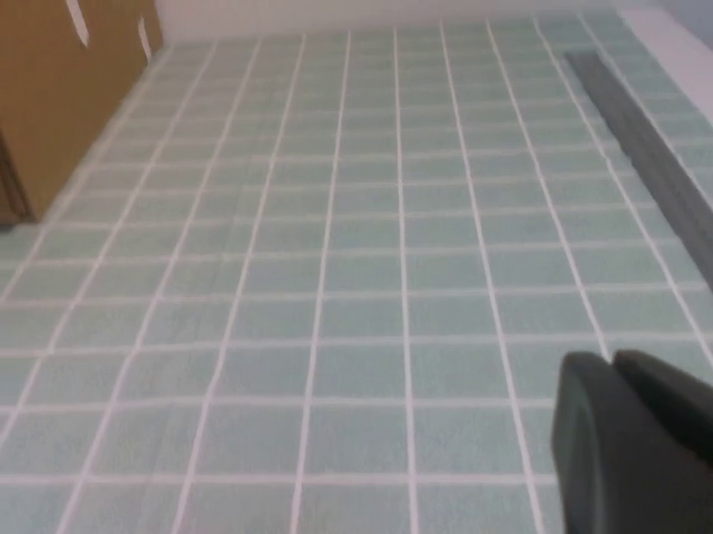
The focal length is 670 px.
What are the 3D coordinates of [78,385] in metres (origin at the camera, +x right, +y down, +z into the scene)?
(-0.137, 0.057, 0.347)

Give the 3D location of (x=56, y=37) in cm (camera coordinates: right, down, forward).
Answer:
(-21.7, -17.7, 50.6)

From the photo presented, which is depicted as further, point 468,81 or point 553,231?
point 468,81

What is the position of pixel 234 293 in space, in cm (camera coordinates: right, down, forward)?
(-6.7, 1.1, 39.8)

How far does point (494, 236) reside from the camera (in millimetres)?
424

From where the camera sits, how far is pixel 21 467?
0.308 m

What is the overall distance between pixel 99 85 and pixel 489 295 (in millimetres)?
398

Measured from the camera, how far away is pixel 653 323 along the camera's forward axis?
35.2 centimetres

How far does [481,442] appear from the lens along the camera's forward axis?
300mm

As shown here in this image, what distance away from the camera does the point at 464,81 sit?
2.042ft

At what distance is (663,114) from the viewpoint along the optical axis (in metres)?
0.540

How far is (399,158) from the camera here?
0.515 m

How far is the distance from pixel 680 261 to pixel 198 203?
31.5 centimetres

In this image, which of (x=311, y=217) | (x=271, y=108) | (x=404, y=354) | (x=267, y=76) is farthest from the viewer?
(x=267, y=76)

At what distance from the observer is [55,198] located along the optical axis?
0.501 m

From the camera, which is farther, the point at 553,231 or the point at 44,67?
the point at 44,67

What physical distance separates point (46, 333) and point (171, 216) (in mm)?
126

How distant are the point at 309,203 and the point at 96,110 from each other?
0.229 m

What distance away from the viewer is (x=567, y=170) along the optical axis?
1.581 feet

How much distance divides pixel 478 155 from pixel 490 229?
0.331 feet

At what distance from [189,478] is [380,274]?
0.165 m

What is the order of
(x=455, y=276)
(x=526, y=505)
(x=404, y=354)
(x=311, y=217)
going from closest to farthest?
1. (x=526, y=505)
2. (x=404, y=354)
3. (x=455, y=276)
4. (x=311, y=217)

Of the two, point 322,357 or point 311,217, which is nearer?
point 322,357
